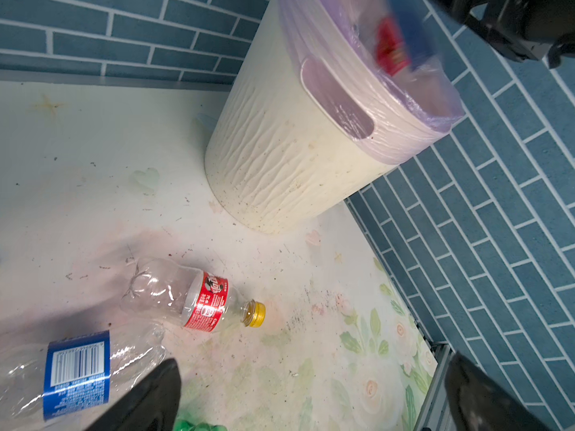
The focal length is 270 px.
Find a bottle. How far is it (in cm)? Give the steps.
Position in the image: (175, 293)
Endpoints: (130, 281), (265, 315)
Size in the image = sqrt((265 - 130)^2 + (315 - 281)^2) = 139 px
Real size: about 16.0 cm
Depth = focal length * real size / size in the image = 270 * 16.0 / 139 = 31.1 cm
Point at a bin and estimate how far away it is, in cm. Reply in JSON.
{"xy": [320, 125], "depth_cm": 28.6}
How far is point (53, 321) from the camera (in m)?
0.268
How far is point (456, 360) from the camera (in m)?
0.091
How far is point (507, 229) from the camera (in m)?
0.530
